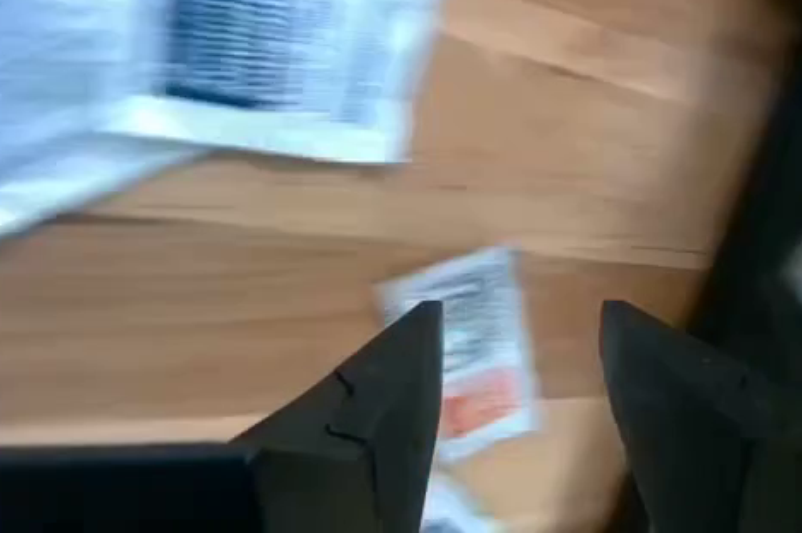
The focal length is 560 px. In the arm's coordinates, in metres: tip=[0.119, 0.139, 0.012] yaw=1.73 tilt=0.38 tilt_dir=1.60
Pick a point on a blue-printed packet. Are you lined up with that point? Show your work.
Blue-printed packet: pixel (271, 29)
Going straight down, the gripper lands at: (471, 252)
Offset right in the image ~ -0.039 m
Offset up in the image ~ 0.052 m
Image right, in the arm's axes = (cos(yaw), sin(yaw)) = (cos(1.73), sin(1.73)) = (-0.159, 0.987)
Image up, in the arm's axes = (-sin(yaw), cos(yaw)) = (-0.987, -0.159)
Move = offset right * image right + offset up * image up = -0.039 * (-0.159, 0.987) + 0.052 * (-0.987, -0.159) = (-0.045, -0.047) m
Target = tip + move = (0.119, 0.139) + (-0.045, -0.047) = (0.074, 0.092) m
Distance to move = sqrt((-0.045)**2 + (-0.047)**2) = 0.065 m
Lined up (within 0.02 m)? 0.065 >= 0.02, so no
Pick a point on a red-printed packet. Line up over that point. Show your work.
Red-printed packet: pixel (471, 352)
Going straight down, the gripper lands at: (471, 252)
Offset right in the image ~ 0.000 m
Offset up in the image ~ -0.029 m
Image right, in the arm's axes = (cos(yaw), sin(yaw)) = (cos(1.73), sin(1.73)) = (-0.159, 0.987)
Image up, in the arm's axes = (-sin(yaw), cos(yaw)) = (-0.987, -0.159)
Move = offset right * image right + offset up * image up = 0.000 * (-0.159, 0.987) + (-0.029) * (-0.987, -0.159) = (0.029, 0.005) m
Target = tip + move = (0.119, 0.139) + (0.029, 0.005) = (0.148, 0.144) m
Distance to move = sqrt(0.029**2 + 0.005**2) = 0.029 m
Lined up before the move (within 0.02 m)? 0.029 >= 0.02, so no
